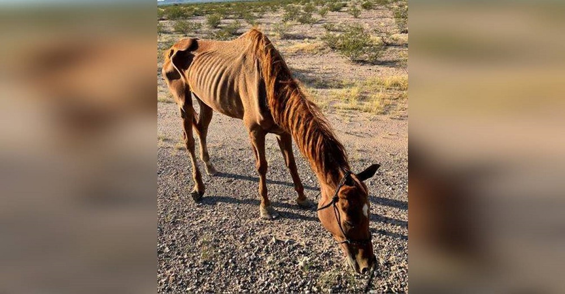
(1) what is distance of the emaciated horse seen at (x=271, y=112) to the camera
Solution: Approximately 8.7 feet.
